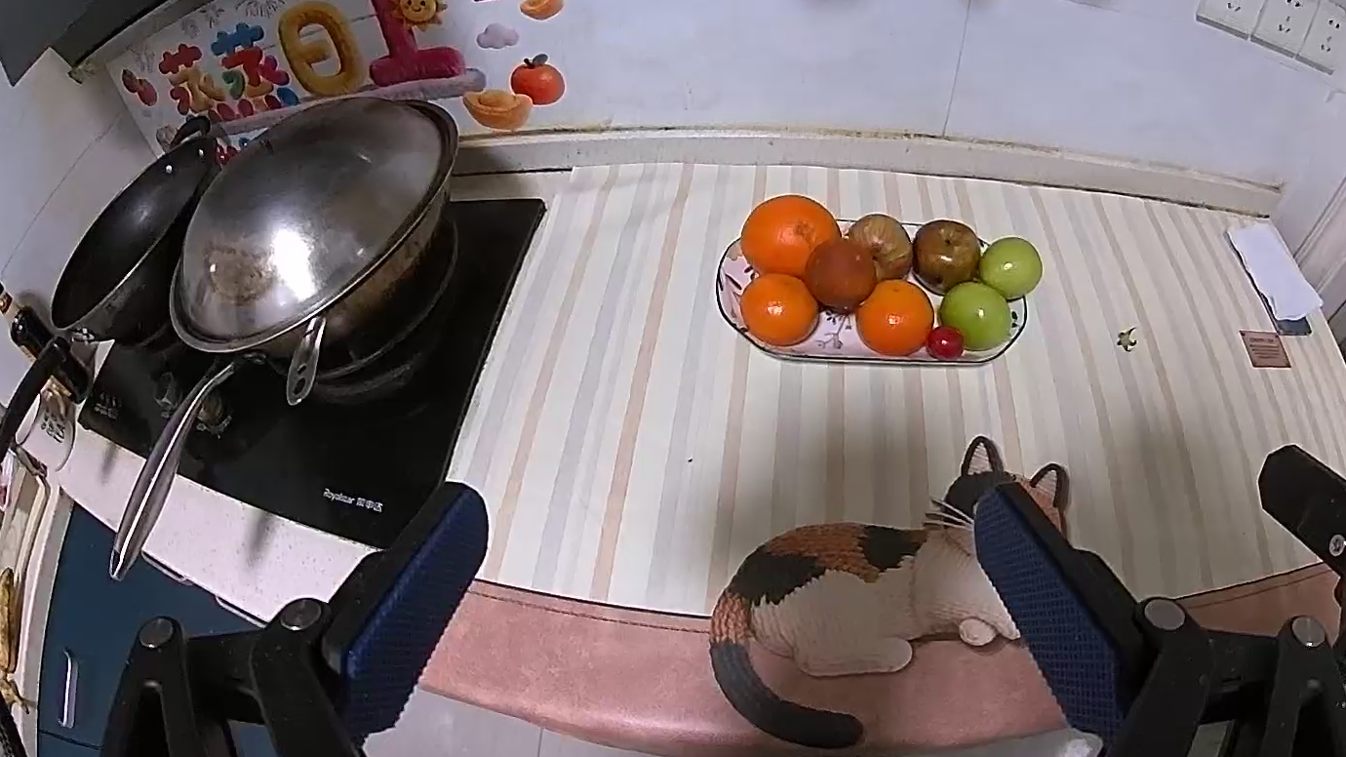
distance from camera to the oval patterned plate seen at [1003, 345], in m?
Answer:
0.458 meters
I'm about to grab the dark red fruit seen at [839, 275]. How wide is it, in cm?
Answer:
5.4 centimeters
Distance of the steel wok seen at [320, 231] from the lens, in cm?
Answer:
37.2 centimeters
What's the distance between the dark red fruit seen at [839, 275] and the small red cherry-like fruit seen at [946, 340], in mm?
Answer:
100 millimeters
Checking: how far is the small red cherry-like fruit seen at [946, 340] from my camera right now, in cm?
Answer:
44.4 centimeters
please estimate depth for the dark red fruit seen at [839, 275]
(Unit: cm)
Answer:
44.5 centimeters
